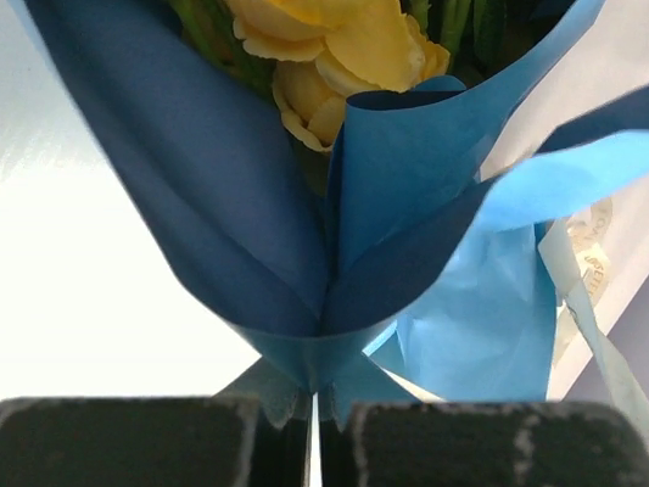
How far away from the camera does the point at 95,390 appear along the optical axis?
0.603 ft

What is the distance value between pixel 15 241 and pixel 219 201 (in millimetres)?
66

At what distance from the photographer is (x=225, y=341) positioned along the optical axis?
8.54 inches

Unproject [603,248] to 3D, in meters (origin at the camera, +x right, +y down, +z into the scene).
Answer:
(0.305, 0.006, 0.501)

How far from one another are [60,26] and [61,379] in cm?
12.3

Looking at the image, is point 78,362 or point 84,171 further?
point 78,362

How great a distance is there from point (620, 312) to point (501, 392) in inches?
22.58

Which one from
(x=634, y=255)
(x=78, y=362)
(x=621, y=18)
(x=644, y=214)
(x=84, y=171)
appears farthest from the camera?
(x=634, y=255)

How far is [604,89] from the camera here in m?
0.34

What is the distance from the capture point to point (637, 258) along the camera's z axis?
0.63 meters

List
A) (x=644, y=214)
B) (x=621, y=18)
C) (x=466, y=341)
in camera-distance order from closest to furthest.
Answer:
(x=466, y=341) < (x=621, y=18) < (x=644, y=214)

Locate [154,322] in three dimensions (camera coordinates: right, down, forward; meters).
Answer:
(-0.069, 0.032, 0.187)

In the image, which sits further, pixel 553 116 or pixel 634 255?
pixel 634 255

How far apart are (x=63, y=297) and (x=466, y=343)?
20.8 cm

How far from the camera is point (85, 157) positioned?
14.5 cm

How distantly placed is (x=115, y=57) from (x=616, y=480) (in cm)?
14.7

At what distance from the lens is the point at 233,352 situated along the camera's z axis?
8.78 inches

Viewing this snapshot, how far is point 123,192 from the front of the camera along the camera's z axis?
157 millimetres

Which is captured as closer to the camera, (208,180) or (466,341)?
(208,180)

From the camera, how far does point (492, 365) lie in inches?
10.87

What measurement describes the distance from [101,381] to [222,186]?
0.338 ft

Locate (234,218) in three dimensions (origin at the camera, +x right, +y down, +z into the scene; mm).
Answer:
(-27, -8, 142)

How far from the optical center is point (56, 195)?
144 mm
